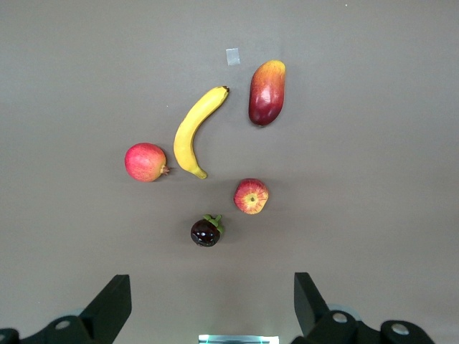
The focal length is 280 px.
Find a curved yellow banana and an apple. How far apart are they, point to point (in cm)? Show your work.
Curved yellow banana: at (214, 98), depth ≈ 52.6 cm
Apple: at (251, 195), depth ≈ 53.8 cm
Offset across the image ≈ 19.7 cm
Depth offset = 53.8 - 52.6 = 1.2 cm
Straight-line distance = sqrt(offset across the image^2 + depth offset^2) = sqrt(19.7^2 + 1.2^2) = 19.7 cm
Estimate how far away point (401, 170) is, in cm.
57.4
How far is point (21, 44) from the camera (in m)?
0.55
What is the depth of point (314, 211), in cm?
60.1
